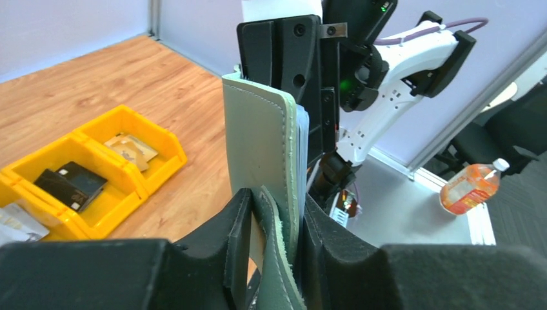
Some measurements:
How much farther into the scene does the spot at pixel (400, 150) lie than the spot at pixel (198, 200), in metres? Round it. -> Around 0.32 meters
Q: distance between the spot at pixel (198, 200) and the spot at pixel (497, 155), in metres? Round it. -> Around 2.41 meters
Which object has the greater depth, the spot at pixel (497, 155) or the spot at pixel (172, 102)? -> The spot at pixel (497, 155)
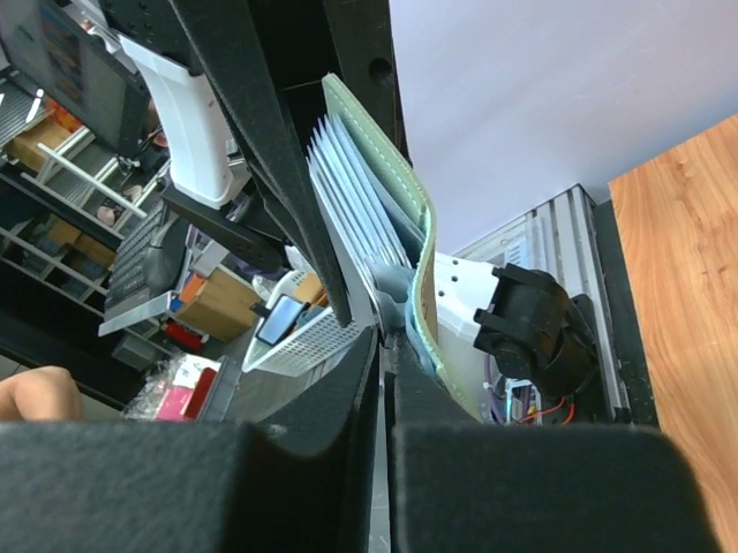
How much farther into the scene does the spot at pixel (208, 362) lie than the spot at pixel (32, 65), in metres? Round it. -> Around 3.03 meters
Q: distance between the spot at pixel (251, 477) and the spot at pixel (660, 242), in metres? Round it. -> Around 0.59 meters
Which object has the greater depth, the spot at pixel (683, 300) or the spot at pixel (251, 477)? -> The spot at pixel (683, 300)
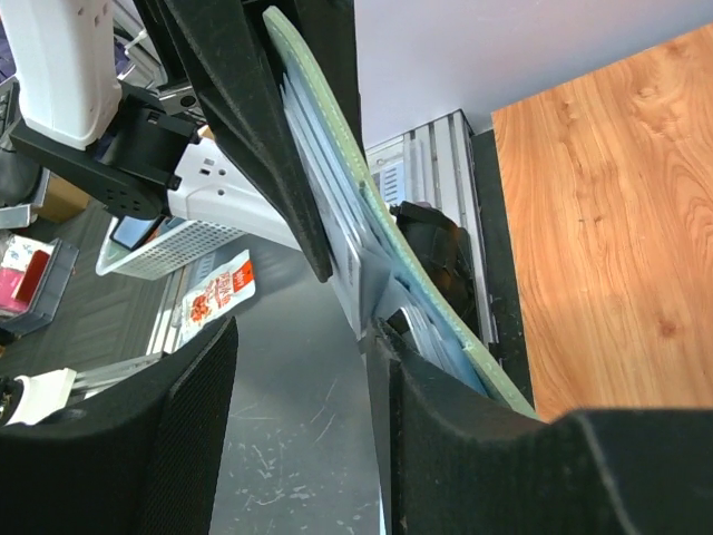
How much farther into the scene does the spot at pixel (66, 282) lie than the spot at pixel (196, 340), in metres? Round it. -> Around 3.07 meters
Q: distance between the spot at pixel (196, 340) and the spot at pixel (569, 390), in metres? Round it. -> Around 0.40 meters
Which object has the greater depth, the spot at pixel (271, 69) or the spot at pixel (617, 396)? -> The spot at pixel (617, 396)
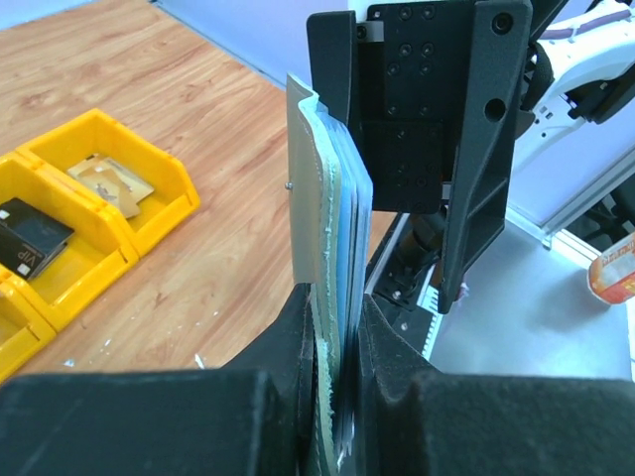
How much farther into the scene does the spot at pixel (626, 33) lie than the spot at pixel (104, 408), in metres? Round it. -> Around 0.34 meters
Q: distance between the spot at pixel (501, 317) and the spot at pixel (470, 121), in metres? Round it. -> Around 0.63 meters
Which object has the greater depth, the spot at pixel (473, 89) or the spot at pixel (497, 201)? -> The spot at pixel (497, 201)
